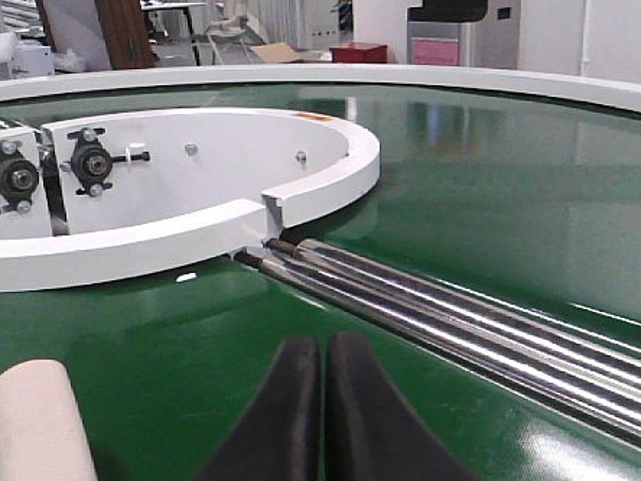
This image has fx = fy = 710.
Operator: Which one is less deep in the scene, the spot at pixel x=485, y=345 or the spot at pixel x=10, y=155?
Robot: The closer one is the spot at pixel x=485, y=345.
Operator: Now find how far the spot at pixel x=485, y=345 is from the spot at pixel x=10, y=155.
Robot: Close to 30.4 in.
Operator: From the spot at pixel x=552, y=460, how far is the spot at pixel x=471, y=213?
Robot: It's about 16.1 in.
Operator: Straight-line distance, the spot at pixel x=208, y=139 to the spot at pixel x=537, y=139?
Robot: Estimated: 19.9 in.
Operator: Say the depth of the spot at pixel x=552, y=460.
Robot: 15.1 in, roughly.
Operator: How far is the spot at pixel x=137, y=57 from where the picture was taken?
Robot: That's 80.5 in.
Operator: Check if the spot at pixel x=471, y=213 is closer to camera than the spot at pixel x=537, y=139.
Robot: Yes.
